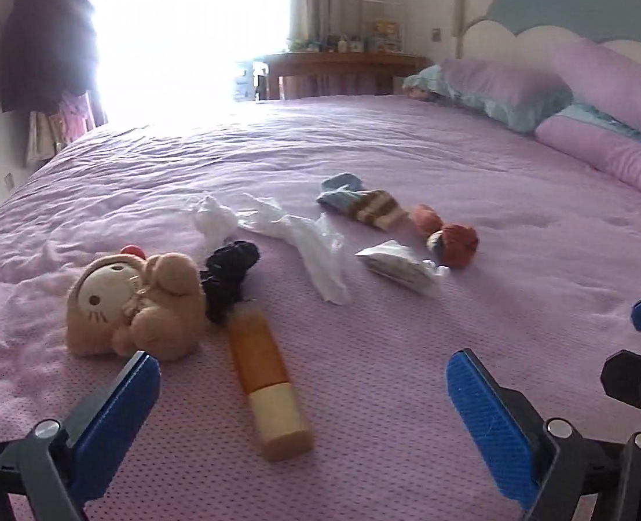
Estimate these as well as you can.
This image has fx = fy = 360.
Please estimate how far the point at 339,45 lies from the point at 534,9. Use mm. No need to be exact. Reply in plain English.
approx 1408mm

Find a bed and give the pixel.
359,447

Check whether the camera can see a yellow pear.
Nope

